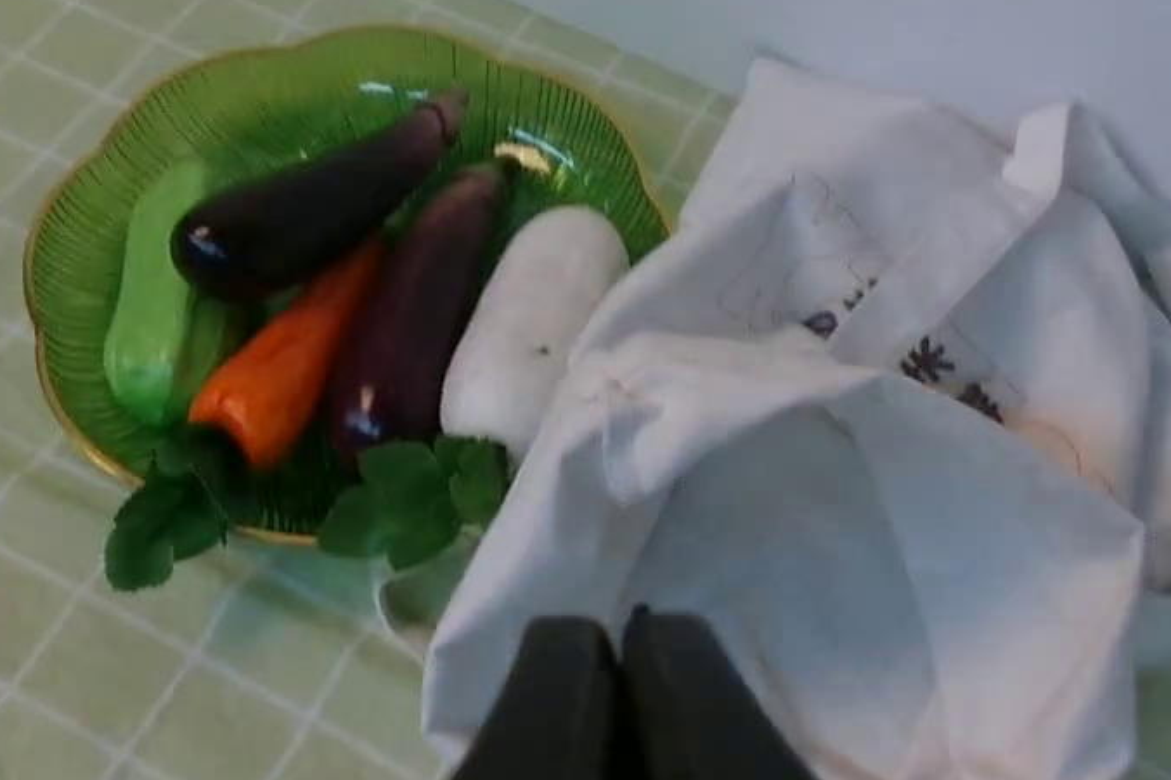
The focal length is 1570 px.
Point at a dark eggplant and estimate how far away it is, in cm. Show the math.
Position in the image: (276, 224)
Edges: (311, 158), (351, 248)
Size in pixels = sqrt((351 - 311)^2 + (248 - 158)^2) = 98 px
True size: about 3.5 cm
Distance = focal length * true size / size in pixels = 1570 * 3.5 / 98 = 56.1 cm
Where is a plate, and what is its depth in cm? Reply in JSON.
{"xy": [260, 108], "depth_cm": 65.5}
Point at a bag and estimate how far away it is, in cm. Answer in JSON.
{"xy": [899, 449], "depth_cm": 52.6}
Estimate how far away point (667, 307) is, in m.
0.53
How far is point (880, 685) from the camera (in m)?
0.54
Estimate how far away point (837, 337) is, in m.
0.56
